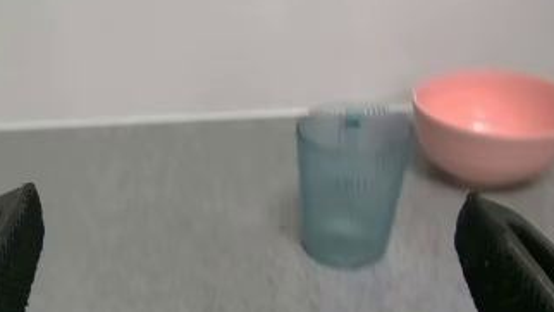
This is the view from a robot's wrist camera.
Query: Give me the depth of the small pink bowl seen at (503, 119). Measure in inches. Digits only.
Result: 22.1
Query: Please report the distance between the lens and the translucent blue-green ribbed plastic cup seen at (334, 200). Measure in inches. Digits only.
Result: 16.3
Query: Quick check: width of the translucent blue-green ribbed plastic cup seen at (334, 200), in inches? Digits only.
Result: 2.9
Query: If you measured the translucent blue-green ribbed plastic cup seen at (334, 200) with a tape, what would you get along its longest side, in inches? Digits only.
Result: 5.1
